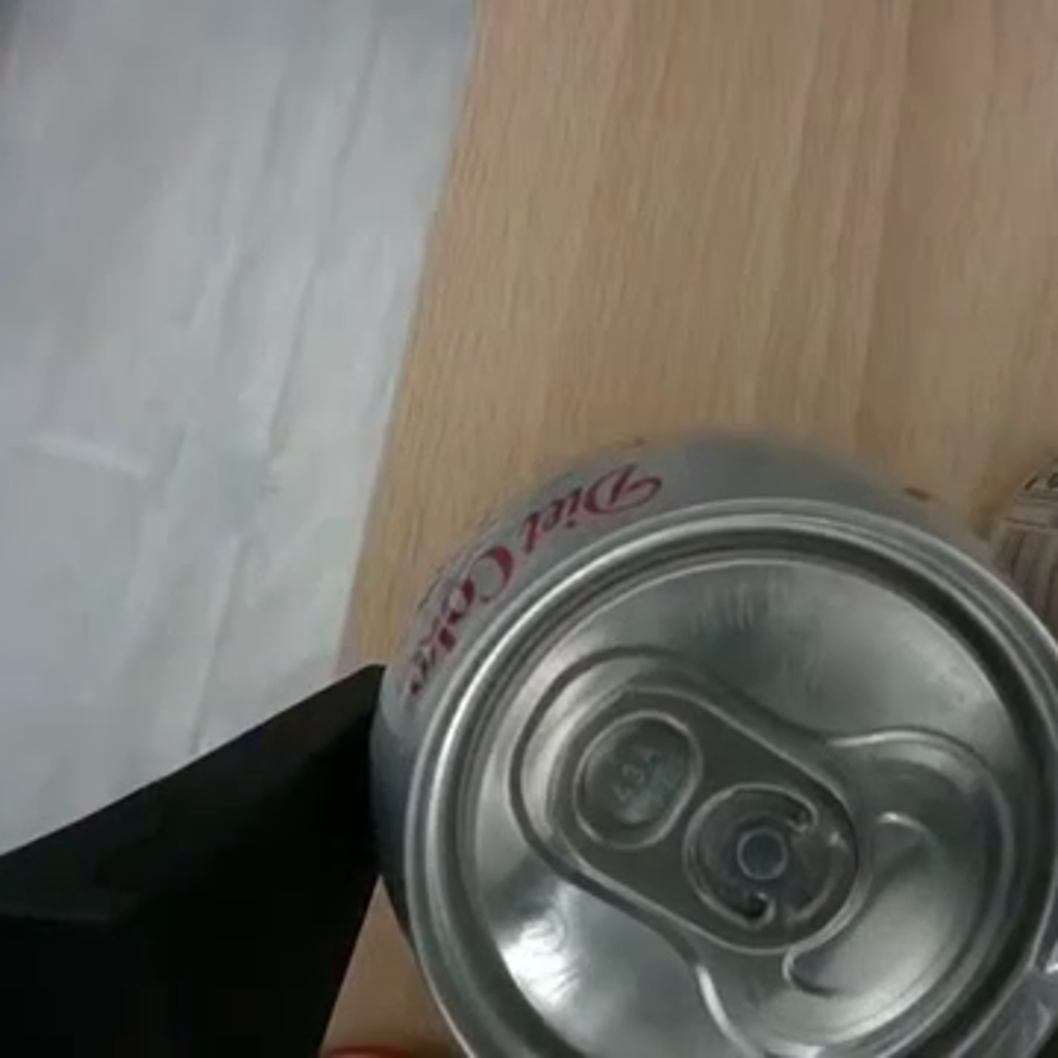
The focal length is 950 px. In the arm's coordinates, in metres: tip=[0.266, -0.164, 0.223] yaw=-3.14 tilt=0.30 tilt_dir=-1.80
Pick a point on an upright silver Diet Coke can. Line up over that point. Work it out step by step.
Upright silver Diet Coke can: at (745, 771)
Where the gripper would land: (686, 704)
Gap right in the picture ≈ 0.001 m
Gap up in the picture ≈ 0.001 m
Picture right, in the arm's axes = (cos(yaw), sin(yaw)) = (cos(-3.14), sin(-3.14)) = (-1.000, -0.002)
Picture up, in the arm's axes = (-sin(yaw), cos(yaw)) = (0.002, -1.000)
Move = gap right × picture right + gap up × picture up = 0.001 × (-1.000, -0.002) + 0.001 × (0.002, -1.000) = (-0.001, -0.001) m
Goal = tip + move = (0.266, -0.164) + (-0.001, -0.001) = (0.265, -0.165) m
Distance to move = √((-0.001)² + (-0.001)²) = 0.001 m
Lined up already (within 0.02 m)? 0.001 < 0.02, so yes
